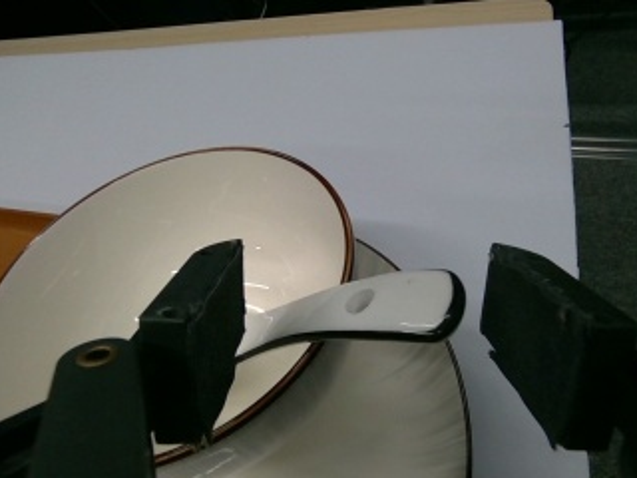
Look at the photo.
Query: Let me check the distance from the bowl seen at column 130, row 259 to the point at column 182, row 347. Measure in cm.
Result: 11.3 centimeters.
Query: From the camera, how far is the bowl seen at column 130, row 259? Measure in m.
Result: 0.166 meters.
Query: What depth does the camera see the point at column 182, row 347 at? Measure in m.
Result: 0.066 meters.
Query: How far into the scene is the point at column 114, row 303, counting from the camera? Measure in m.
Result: 0.159 meters.
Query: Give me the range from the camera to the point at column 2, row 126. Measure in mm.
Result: 390 millimeters.
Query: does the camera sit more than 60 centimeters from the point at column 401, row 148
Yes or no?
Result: No.
